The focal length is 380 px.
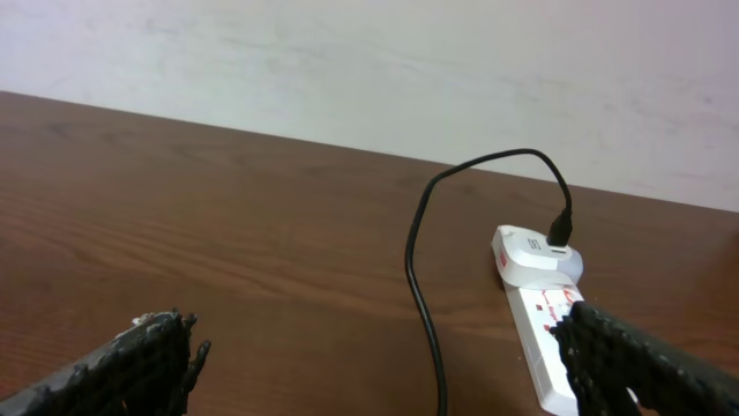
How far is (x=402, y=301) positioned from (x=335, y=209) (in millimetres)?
157

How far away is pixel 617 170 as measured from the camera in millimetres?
579

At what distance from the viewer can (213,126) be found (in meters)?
0.63

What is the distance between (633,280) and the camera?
1.302ft

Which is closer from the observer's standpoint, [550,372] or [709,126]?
[550,372]

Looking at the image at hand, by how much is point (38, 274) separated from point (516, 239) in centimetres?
41.4

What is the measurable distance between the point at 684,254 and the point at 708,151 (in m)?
0.21

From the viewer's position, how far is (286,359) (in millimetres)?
270

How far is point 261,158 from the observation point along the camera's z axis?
544 millimetres

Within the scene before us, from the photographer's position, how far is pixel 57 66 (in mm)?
617

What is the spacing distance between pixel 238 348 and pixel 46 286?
0.575 feet

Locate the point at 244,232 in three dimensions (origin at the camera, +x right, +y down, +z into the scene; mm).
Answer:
(-127, 28, 392)

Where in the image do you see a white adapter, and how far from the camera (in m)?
[537, 250], 0.329 m

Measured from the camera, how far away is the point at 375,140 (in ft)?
2.00

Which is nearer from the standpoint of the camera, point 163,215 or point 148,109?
point 163,215

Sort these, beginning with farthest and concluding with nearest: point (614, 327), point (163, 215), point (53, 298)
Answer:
point (163, 215) > point (53, 298) > point (614, 327)

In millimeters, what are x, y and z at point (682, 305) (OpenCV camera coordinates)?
(318, 99, 371)

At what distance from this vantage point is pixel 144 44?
580 millimetres
